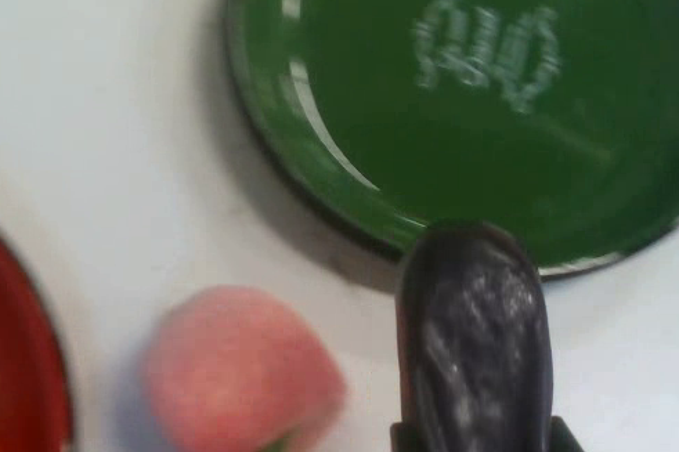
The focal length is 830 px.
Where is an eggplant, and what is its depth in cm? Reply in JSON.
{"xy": [479, 384], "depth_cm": 16.6}
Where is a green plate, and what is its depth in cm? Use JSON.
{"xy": [493, 119], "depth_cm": 34.6}
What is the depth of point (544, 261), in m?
0.324
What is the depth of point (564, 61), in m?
0.354
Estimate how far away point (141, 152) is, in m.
0.342
